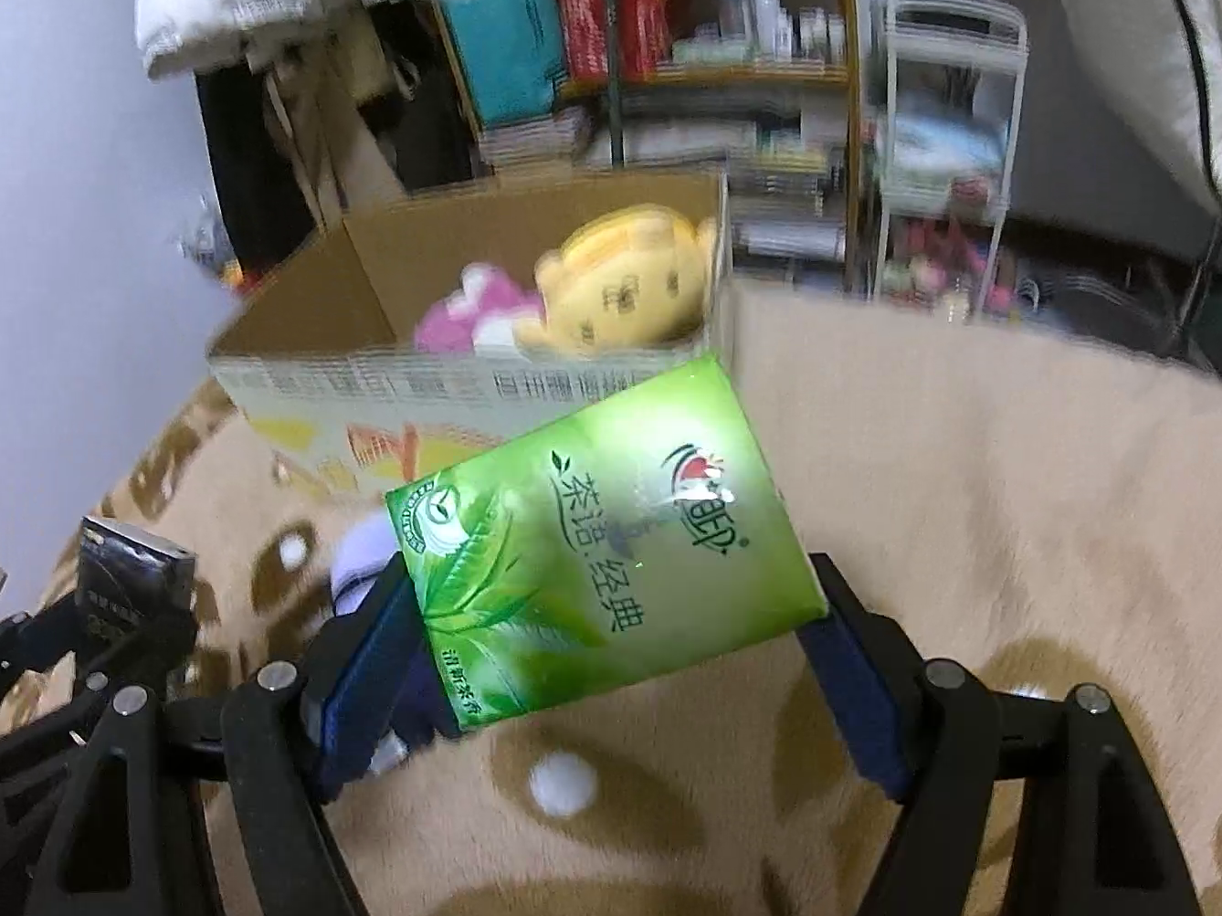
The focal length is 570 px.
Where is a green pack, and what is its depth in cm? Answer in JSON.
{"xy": [621, 545], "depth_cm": 9.5}
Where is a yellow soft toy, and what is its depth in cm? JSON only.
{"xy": [631, 281], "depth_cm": 26.4}
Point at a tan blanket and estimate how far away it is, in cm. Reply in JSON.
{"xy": [1058, 512], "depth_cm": 21.3}
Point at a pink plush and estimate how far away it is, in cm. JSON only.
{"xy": [474, 318], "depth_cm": 31.9}
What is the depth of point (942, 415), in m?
0.27
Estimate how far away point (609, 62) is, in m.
0.72
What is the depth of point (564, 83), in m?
0.85
